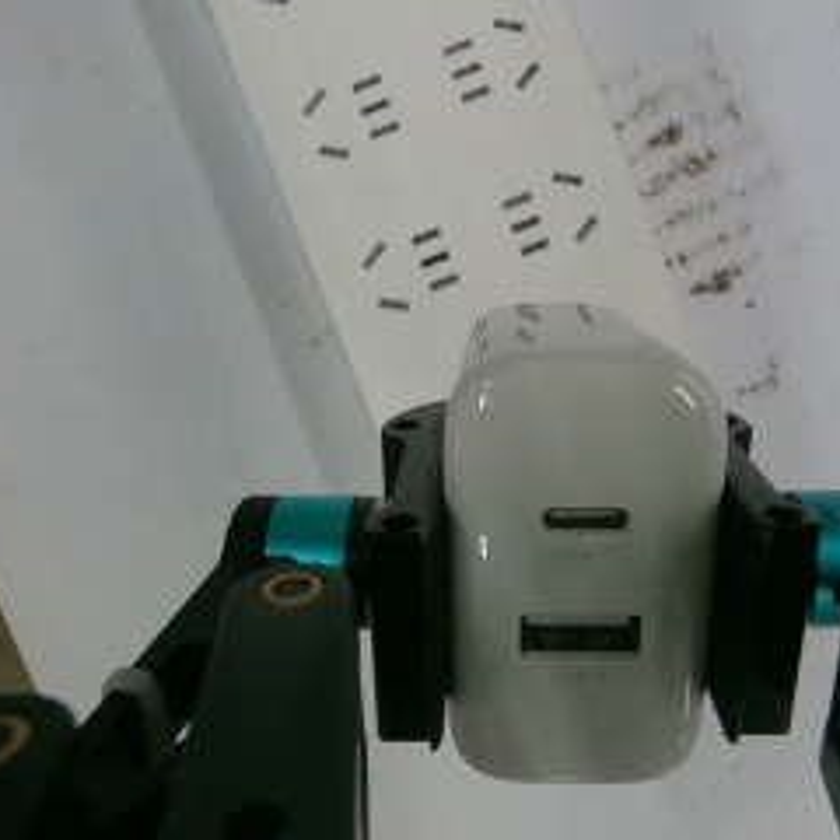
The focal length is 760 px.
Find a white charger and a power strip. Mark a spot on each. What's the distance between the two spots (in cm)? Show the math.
White charger: at (586, 425), depth ≈ 8.2 cm
Power strip: at (435, 127), depth ≈ 19.5 cm
Gap in the image plane ≈ 7.9 cm
Depth gap = 19.5 - 8.2 = 11.3 cm
Straight-line distance = √(gap in the image plane² + depth gap²) = √(7.9² + 11.3²) = 13.8 cm
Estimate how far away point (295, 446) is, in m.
0.229
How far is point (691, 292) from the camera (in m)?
0.226
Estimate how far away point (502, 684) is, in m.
0.090
